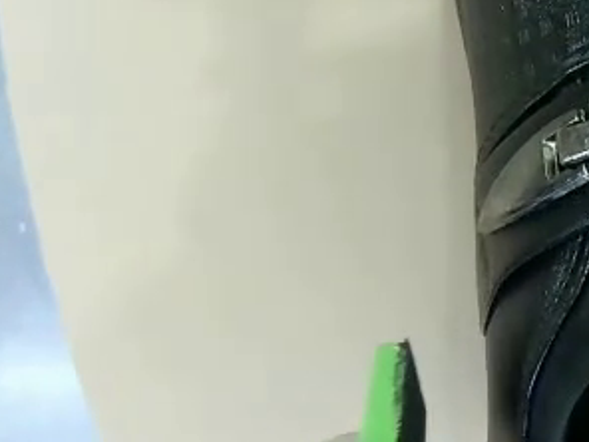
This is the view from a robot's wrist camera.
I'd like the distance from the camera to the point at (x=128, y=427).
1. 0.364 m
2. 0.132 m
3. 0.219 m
3.
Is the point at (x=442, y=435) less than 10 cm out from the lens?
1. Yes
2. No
2.
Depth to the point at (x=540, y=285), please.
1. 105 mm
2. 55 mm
1.
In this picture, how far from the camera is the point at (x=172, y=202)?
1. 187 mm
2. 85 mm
1.
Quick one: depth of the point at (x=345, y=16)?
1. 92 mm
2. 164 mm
2.
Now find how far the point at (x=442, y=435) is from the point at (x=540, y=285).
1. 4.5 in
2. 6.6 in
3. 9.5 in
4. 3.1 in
1.
